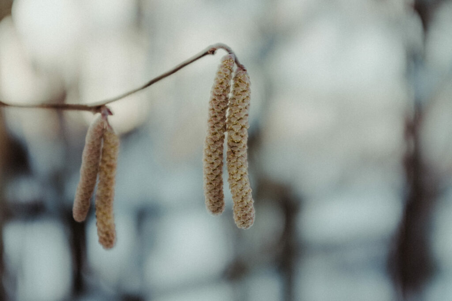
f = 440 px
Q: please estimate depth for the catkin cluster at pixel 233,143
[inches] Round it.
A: Roughly 5 in.
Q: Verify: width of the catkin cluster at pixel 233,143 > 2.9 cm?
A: no
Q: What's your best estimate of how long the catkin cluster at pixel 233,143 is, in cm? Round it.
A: 5 cm or so.
